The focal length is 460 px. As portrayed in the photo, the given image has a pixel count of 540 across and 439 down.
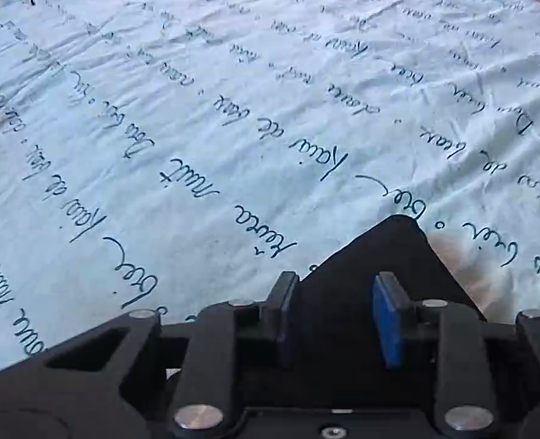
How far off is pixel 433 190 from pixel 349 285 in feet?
0.35

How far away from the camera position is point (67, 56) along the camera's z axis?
0.41 meters

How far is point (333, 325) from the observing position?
17.2 cm

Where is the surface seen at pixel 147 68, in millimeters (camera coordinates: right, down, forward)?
(-110, -130, 376)

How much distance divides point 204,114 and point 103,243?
0.415 feet

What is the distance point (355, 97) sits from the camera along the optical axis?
32.8cm

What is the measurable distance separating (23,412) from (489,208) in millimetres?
251

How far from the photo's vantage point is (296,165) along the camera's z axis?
0.28 meters

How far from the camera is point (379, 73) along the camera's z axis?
351 mm

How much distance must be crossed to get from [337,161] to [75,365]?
8.85 inches

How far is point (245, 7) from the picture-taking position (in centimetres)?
46.6

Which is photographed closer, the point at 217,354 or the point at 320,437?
the point at 320,437

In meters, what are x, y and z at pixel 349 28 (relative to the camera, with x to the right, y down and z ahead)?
(0.075, -0.187, 0.415)

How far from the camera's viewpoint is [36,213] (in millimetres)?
265

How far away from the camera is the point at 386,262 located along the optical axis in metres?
0.19

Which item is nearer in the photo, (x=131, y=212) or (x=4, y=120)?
(x=131, y=212)

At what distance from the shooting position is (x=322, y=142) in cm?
29.1

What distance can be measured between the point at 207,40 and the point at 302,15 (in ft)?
0.36

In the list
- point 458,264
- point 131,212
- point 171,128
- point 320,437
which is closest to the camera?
point 320,437

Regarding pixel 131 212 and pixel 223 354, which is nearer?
pixel 223 354

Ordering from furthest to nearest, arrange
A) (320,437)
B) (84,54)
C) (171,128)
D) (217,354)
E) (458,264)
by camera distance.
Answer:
(84,54) > (171,128) > (458,264) > (217,354) > (320,437)

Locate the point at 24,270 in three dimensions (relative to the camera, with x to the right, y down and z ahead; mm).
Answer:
(-142, 31, 235)

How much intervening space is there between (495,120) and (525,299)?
153mm
